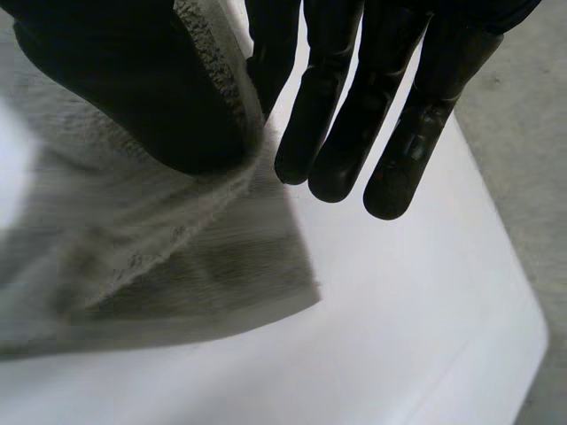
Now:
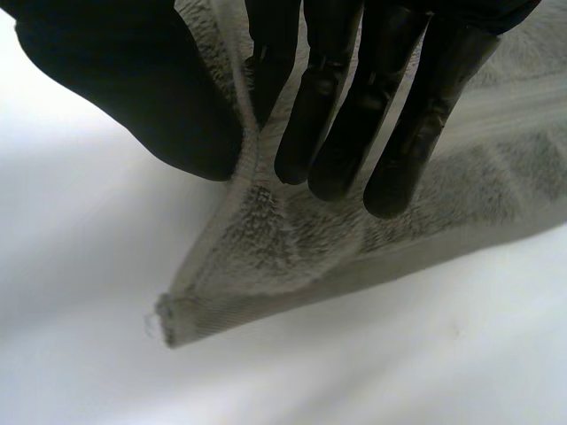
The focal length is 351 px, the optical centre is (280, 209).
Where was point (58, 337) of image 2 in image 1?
out of view
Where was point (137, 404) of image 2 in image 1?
out of view
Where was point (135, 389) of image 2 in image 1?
out of view
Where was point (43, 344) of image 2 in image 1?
out of view
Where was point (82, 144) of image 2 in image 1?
out of view
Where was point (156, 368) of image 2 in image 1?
out of view
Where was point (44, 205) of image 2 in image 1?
out of view
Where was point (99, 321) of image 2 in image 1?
out of view
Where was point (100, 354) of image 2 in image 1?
out of view
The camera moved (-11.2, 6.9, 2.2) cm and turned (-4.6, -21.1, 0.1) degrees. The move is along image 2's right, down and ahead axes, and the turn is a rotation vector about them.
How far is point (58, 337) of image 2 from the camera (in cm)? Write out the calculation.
In image 1: out of view, so can't triangulate
Estimated depth ~ 23.2 cm
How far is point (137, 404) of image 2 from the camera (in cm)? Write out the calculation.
In image 1: out of view, so can't triangulate
Estimated depth ~ 23.3 cm
